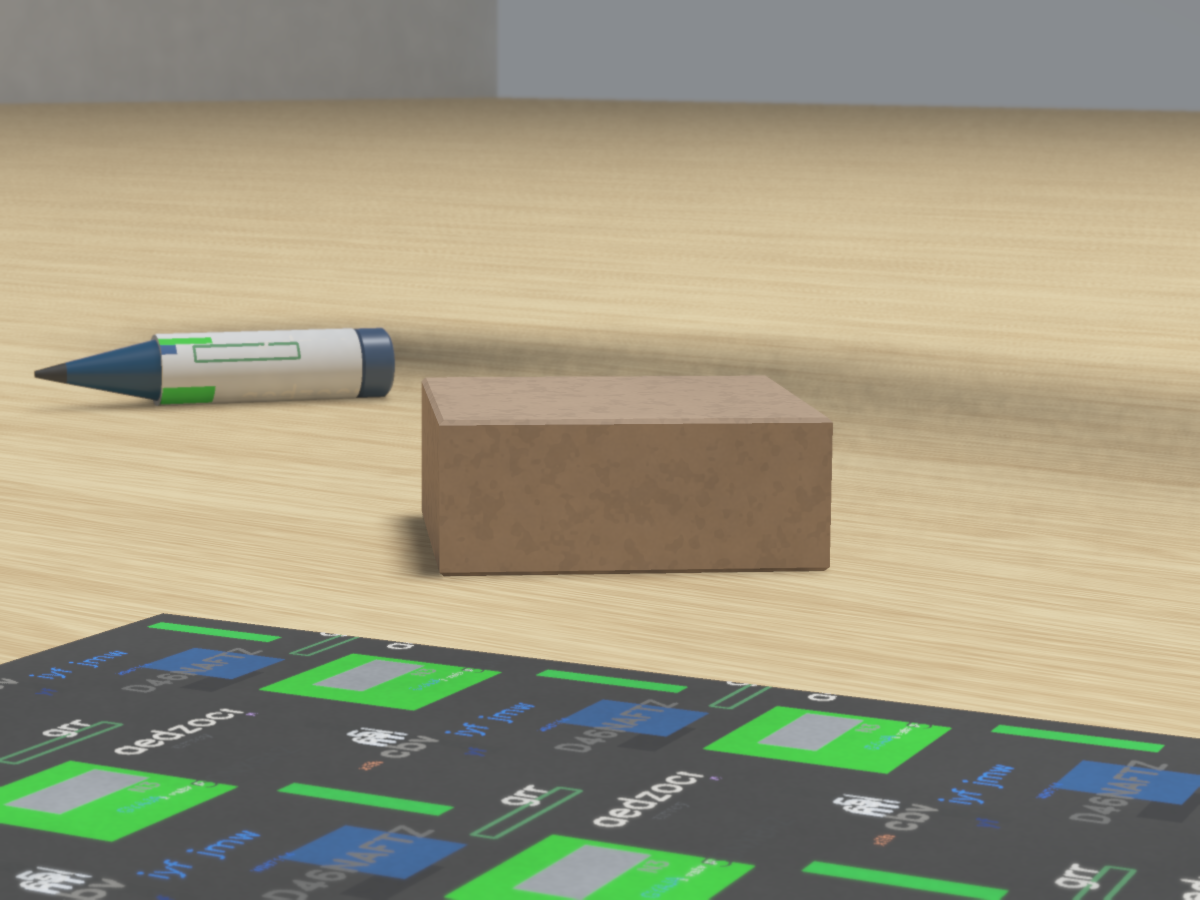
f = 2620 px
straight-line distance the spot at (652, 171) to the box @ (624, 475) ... 161.2 cm.
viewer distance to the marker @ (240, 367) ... 64.9 cm.
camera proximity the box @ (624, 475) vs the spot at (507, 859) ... The spot at (507, 859).
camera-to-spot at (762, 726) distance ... 30.3 cm.
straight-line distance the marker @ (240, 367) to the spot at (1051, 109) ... 439.3 cm.
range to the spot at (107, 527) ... 48.4 cm.
